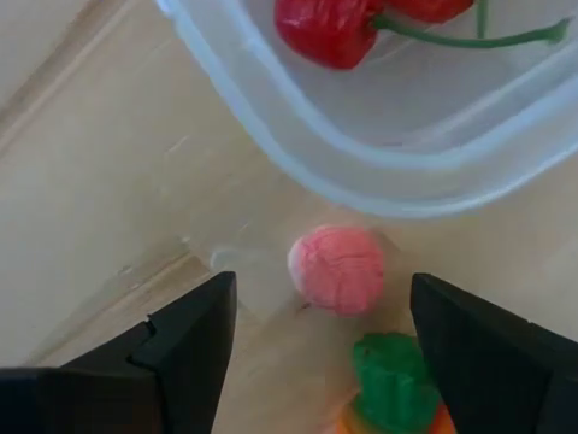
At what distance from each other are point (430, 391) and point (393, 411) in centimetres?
1.2

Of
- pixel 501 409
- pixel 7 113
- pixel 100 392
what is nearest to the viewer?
pixel 100 392

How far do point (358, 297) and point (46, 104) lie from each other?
0.110 meters

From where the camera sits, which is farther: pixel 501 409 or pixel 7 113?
pixel 7 113

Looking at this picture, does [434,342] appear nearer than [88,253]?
Yes

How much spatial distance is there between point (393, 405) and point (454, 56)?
4.14 inches

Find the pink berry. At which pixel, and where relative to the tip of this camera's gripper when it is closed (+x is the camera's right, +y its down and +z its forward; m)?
(336, 265), offset (0.004, -0.006, 0.006)

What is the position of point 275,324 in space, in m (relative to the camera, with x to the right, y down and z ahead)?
(-0.005, 0.036, 0.131)

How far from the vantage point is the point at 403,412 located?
0.357 ft

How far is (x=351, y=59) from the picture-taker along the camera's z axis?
0.103 m

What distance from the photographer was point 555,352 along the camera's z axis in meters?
0.062

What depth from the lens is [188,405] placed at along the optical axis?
7.0 cm

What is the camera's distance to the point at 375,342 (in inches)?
4.88

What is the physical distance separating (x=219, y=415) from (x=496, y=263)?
0.109 meters

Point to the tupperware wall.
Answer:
(384, 163)

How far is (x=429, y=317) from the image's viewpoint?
9.4 centimetres

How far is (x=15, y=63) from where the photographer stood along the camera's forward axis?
0.114 meters

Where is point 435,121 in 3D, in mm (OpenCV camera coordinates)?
(46, -30, 121)

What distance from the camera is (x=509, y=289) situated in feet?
0.436
